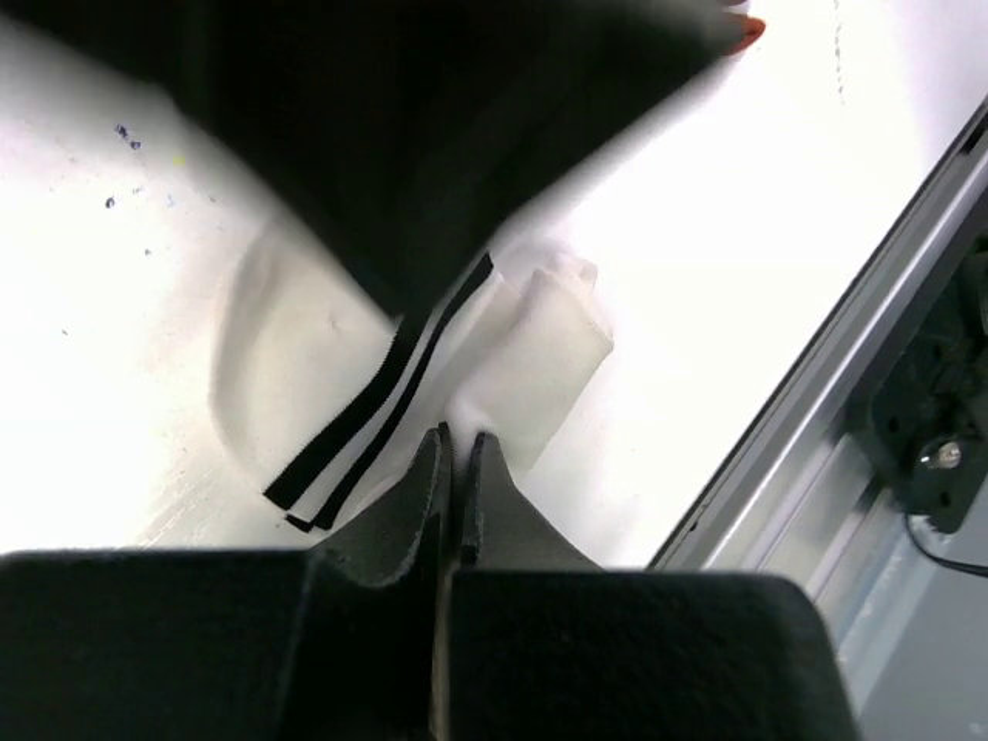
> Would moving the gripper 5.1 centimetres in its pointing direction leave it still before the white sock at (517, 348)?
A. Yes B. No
B
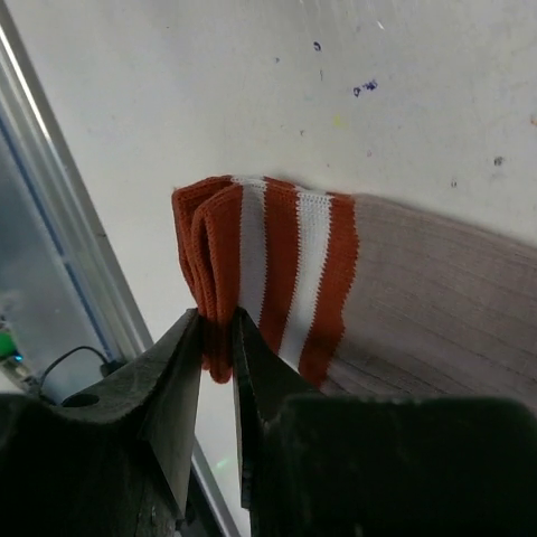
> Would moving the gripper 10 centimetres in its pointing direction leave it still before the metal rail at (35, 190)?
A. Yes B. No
A
